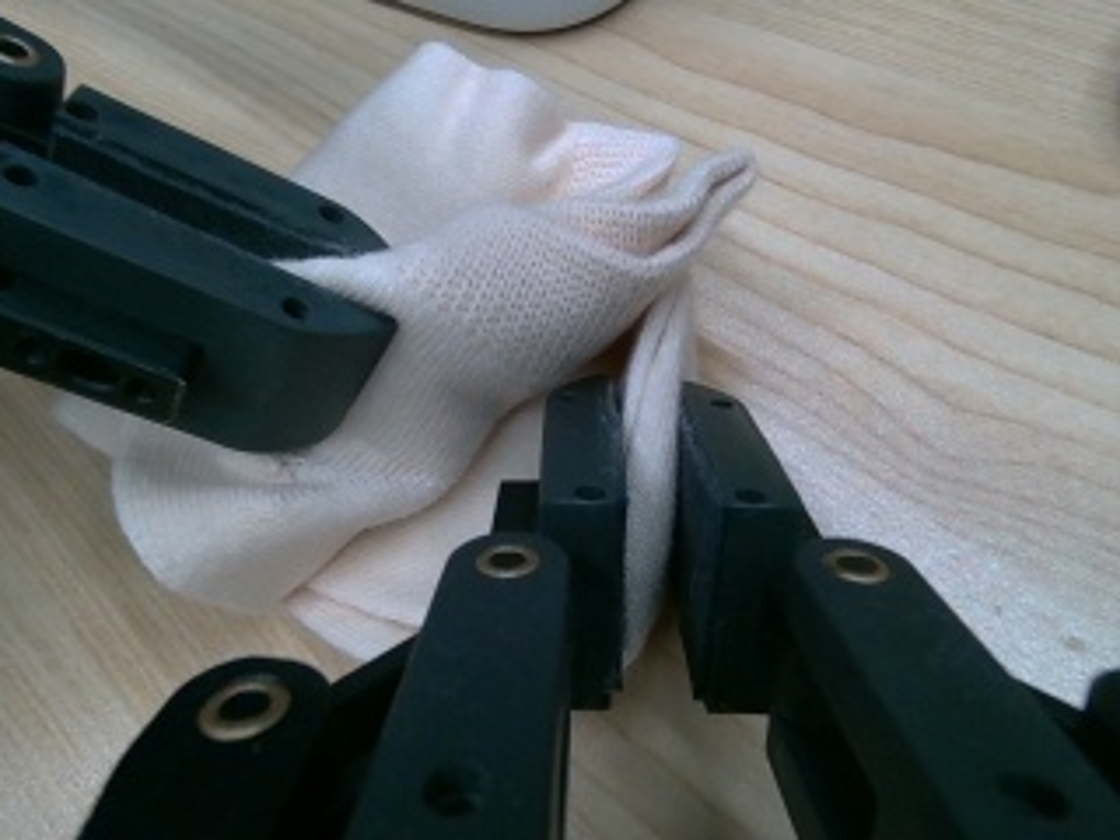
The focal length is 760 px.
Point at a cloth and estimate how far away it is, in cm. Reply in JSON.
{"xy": [530, 215], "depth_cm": 8.6}
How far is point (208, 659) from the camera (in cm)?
10.8
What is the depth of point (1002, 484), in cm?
10.7
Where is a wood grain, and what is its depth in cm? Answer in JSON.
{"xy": [1013, 341], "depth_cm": 11.8}
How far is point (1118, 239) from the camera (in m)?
0.125
